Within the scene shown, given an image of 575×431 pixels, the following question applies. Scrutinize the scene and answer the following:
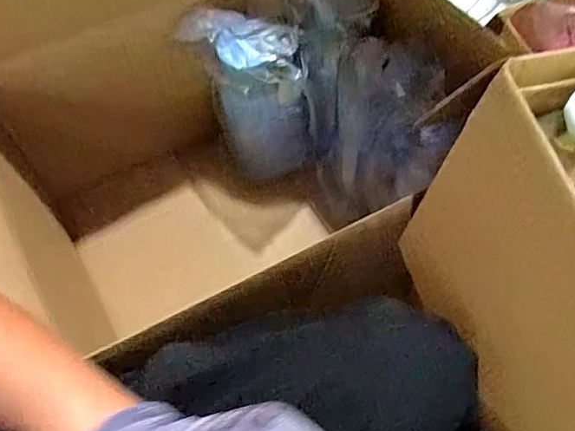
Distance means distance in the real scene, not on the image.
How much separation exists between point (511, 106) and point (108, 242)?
2.379 feet

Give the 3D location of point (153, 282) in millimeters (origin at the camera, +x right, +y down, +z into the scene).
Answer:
(-233, 124, 958)

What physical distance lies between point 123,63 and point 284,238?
1.179ft

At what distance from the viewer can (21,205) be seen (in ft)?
2.783

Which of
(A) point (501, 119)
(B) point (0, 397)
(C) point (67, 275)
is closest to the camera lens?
(B) point (0, 397)

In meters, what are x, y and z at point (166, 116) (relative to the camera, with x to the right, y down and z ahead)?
(-0.204, -0.161, 1.001)

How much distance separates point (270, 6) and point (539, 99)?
0.584 m

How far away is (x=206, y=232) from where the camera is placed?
3.084 feet

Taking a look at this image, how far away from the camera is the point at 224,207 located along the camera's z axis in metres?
0.952

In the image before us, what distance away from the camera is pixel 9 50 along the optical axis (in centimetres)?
79.1

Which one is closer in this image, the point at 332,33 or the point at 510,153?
the point at 510,153

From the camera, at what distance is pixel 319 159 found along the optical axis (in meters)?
1.010

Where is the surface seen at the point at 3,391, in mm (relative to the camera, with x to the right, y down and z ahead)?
(-150, 95, 287)

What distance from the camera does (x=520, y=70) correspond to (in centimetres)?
40.9

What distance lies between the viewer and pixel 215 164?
1.072 metres

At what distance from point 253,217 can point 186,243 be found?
0.403 ft

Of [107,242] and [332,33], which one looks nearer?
[332,33]

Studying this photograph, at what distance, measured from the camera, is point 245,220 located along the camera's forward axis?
3.125 feet

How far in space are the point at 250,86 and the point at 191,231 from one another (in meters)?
0.255

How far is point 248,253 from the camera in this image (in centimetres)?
95.3

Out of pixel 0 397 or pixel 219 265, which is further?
pixel 219 265

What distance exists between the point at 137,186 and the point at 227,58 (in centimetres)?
35.3

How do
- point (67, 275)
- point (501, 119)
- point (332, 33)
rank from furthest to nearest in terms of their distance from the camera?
1. point (67, 275)
2. point (332, 33)
3. point (501, 119)
